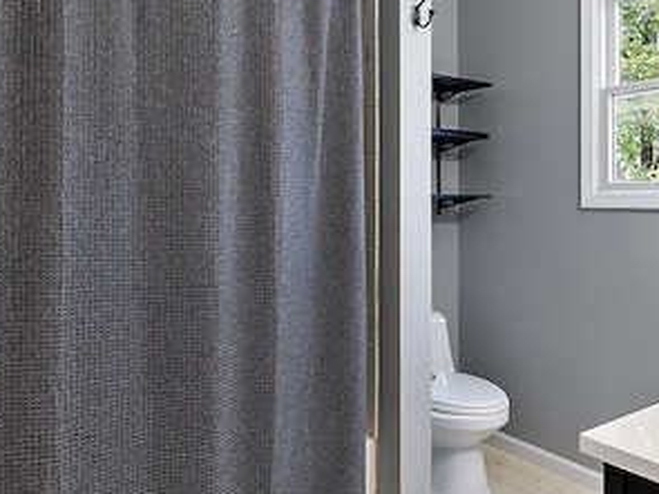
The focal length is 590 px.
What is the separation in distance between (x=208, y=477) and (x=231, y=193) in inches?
26.1

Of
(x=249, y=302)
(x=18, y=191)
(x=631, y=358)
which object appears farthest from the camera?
(x=631, y=358)

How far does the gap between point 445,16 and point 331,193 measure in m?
1.59

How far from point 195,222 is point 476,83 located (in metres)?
1.62

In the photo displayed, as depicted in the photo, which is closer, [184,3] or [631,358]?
[184,3]

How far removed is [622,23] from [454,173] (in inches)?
41.7

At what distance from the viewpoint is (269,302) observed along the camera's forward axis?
1.56 m

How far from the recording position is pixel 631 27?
2.08 metres

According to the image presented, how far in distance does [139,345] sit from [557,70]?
6.12 ft

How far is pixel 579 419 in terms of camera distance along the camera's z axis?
2.31 meters

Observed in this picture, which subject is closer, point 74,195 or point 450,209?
point 74,195

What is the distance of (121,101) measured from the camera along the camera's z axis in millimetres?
1364

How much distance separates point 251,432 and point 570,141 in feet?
5.31

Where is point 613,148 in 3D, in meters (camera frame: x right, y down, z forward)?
(1.13, -0.39, 2.16)

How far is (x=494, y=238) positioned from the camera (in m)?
2.66

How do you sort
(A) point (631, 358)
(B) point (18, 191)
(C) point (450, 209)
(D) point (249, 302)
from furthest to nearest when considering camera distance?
(C) point (450, 209)
(A) point (631, 358)
(D) point (249, 302)
(B) point (18, 191)

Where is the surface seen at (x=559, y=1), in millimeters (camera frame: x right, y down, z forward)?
(955, -1020, 2239)

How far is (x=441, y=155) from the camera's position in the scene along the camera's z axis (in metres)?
2.83

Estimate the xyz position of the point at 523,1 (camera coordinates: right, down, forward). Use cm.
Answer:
(86, -109, 242)

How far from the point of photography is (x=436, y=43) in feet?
9.15

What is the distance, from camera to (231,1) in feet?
4.78

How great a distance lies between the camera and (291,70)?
5.10 feet
